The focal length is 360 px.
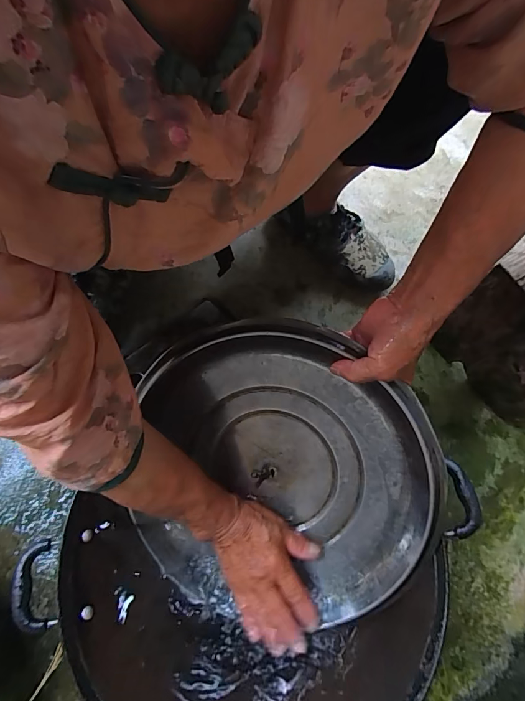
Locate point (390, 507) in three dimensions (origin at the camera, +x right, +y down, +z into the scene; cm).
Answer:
(13.8, 16.9, 38.8)

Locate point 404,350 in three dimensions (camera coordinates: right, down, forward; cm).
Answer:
(12.6, 0.0, 32.1)

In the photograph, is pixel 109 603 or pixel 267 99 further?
pixel 109 603

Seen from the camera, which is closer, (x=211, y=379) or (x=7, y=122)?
(x=7, y=122)

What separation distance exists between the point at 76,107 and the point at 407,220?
26.39 inches

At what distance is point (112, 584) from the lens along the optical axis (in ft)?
1.300

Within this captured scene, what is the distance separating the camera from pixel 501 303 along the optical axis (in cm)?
49.0

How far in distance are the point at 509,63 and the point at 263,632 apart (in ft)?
1.788

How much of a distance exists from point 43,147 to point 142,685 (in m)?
0.467

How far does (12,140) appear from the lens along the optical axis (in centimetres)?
16.3

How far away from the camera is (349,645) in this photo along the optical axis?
39.0cm

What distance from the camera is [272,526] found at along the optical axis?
1.316 feet

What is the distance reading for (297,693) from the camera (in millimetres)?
369

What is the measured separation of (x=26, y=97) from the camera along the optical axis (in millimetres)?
160

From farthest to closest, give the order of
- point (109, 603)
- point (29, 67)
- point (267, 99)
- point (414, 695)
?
point (109, 603) > point (414, 695) > point (267, 99) > point (29, 67)

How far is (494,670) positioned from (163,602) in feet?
1.286

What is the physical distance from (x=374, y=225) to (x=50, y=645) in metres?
0.806

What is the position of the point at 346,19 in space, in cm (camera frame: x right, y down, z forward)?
(4.7, -18.3, 19.9)

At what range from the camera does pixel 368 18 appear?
20.1cm

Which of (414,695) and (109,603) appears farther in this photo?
(109,603)

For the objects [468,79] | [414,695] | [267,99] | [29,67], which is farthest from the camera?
[414,695]

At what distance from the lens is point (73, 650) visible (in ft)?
1.131

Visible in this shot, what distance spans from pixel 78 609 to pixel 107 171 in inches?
16.13
